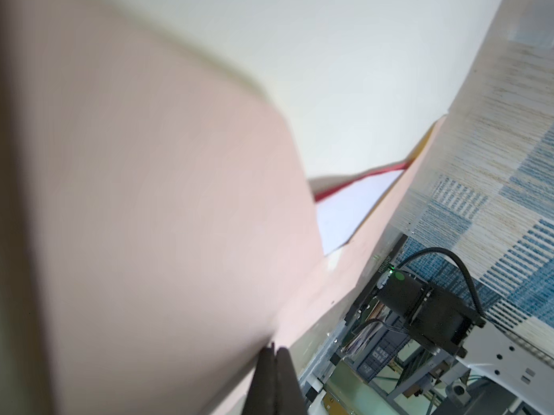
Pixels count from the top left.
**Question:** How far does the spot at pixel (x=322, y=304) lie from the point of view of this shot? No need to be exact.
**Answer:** 16 centimeters

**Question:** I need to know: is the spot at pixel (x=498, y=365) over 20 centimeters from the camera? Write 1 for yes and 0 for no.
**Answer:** 1

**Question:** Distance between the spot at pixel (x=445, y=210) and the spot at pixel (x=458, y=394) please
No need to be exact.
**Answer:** 54 centimeters

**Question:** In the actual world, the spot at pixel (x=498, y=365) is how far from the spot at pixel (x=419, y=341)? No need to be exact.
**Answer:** 9 centimeters

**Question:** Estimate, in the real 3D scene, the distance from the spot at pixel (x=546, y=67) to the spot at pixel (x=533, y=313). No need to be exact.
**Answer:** 50 centimeters

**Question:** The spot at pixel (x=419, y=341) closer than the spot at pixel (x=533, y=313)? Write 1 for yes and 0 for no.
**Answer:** 1

